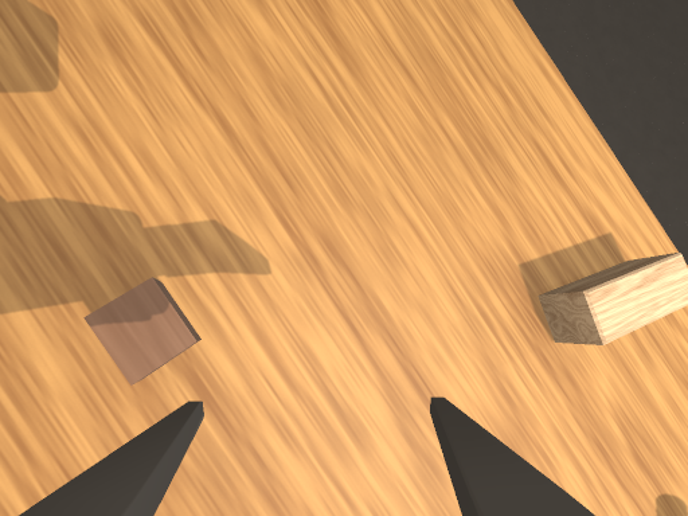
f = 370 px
The segment joining point (2, 479) and the block located at (143, 329) has a length of 0.084 m.
The straight-line distance between point (585, 399) and point (578, 312) is 0.066 m.
Point (578, 312) appears at a camera distance of 0.215 m.
Relative to the camera, point (612, 129) is deeper than the block located at (143, 329) by 1.307 m.
The distance from the camera to point (468, 249) is 0.234 m.
Relative to the camera, point (81, 180) sits at a depth of 0.183 m.
